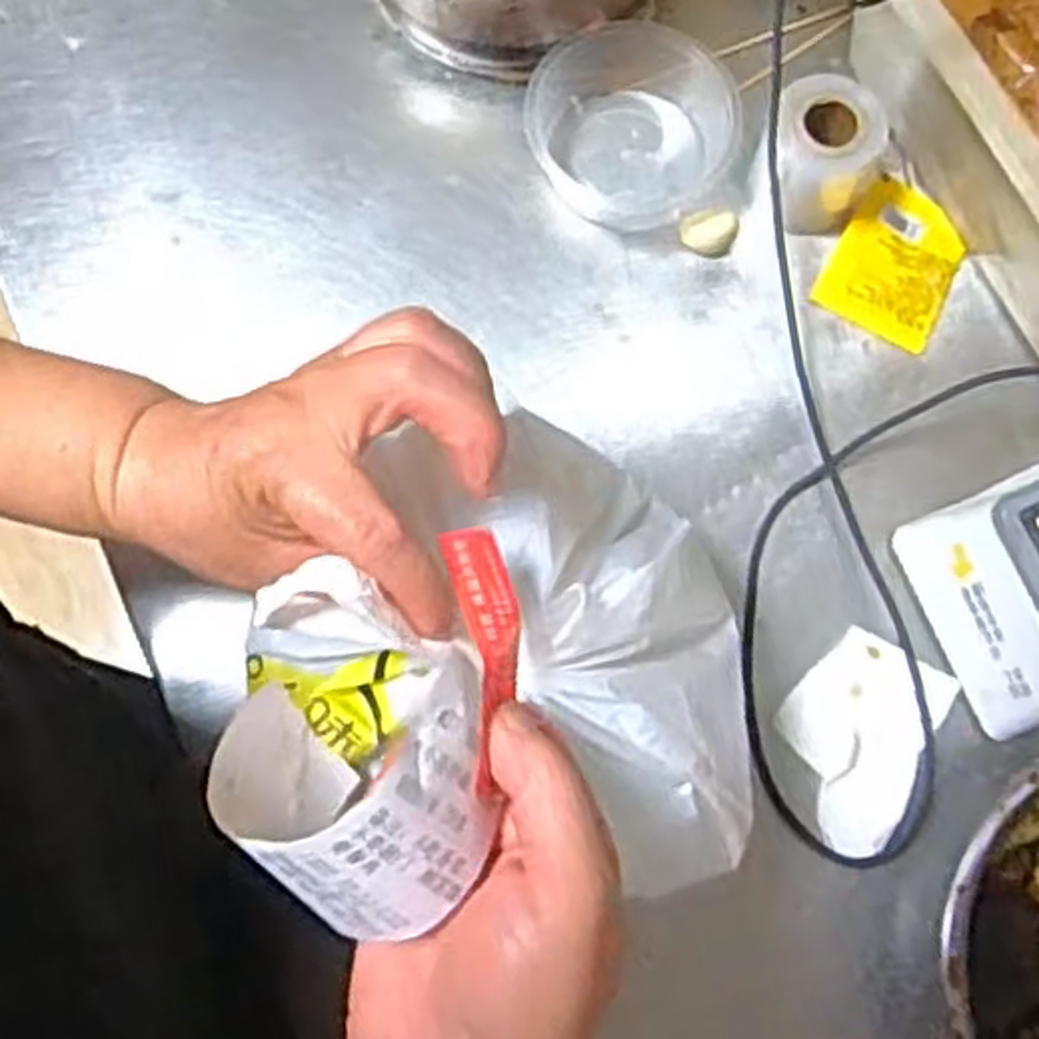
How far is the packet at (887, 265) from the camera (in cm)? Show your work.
Edge pixels: (925, 192), (856, 329)
Actual size ≈ 7.6 cm
Size in the image = √((925 − 856)² + (329 − 192)²) = 153 px
Focal length ≈ 1190 px
Distance = focal length × actual size / size in the image = 1190 × 7.6 / 153 = 59.1 cm
